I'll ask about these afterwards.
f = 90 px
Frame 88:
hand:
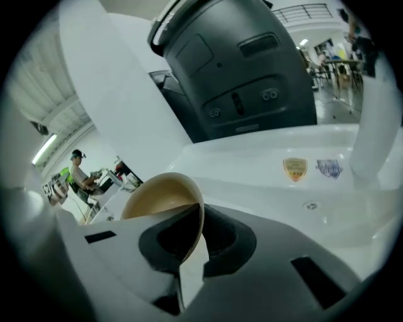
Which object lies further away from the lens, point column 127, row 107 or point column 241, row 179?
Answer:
point column 127, row 107
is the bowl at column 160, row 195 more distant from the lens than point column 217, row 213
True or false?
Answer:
true
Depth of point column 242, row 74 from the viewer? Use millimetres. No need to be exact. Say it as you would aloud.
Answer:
two hundred thirty-seven millimetres
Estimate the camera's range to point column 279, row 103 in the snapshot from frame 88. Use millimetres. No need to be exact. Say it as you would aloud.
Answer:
two hundred thirty-six millimetres
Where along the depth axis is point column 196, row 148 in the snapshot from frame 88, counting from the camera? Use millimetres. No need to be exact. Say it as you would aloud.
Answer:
three hundred eight millimetres
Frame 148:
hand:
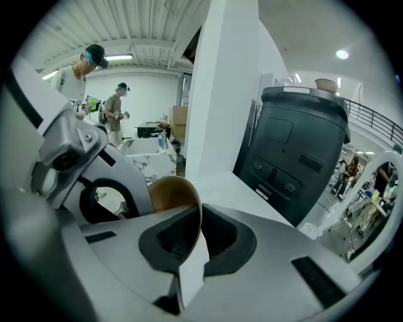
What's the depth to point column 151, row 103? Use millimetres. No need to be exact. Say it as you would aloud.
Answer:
two thousand six hundred three millimetres
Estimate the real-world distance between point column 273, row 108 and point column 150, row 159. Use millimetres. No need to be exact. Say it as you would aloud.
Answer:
eight hundred thirty-seven millimetres
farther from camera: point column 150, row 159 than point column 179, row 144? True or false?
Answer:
false
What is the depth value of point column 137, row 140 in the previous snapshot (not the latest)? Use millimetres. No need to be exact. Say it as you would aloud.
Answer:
two hundred forty-six millimetres
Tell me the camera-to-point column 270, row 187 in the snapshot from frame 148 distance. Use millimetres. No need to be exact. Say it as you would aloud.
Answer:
four hundred seventy-seven millimetres
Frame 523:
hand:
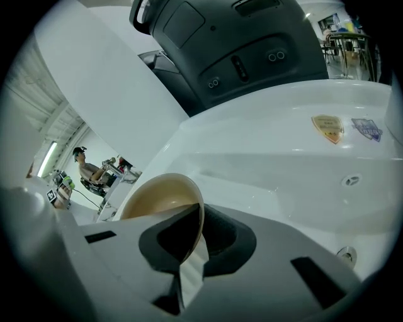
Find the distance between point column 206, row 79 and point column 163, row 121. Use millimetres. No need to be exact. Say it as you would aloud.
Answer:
two hundred forty-one millimetres
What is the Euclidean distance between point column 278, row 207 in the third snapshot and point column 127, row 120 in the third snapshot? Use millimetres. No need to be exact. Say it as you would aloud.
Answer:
three hundred forty-one millimetres
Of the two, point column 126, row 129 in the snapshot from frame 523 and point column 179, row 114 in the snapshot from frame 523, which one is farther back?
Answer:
point column 179, row 114 in the snapshot from frame 523
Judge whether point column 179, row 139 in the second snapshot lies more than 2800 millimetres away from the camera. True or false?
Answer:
false
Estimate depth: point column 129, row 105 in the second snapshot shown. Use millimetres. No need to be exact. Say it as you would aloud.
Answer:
two thousand three hundred eighty-four millimetres
